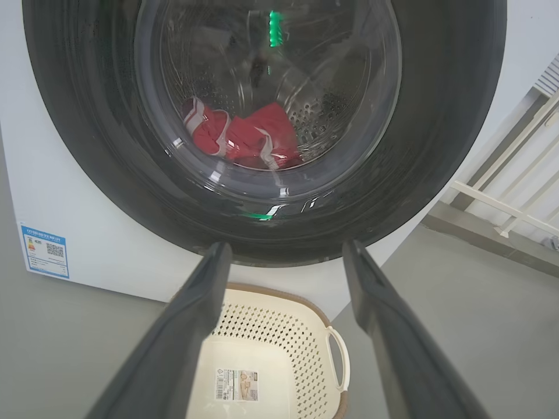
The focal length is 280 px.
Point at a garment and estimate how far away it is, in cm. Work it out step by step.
Position in the image: (253, 141)
Endpoints: (187, 130), (295, 138)
Size in pixels = √((295 − 187)² + (138 − 130)²) = 108 px
Actual size ≈ 17.0 cm
Distance = focal length × actual size ÷ size in pixels = 280 × 17.0 ÷ 108 = 44.1 cm
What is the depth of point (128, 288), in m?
0.532
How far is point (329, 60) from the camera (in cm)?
39.0
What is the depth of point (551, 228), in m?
1.362
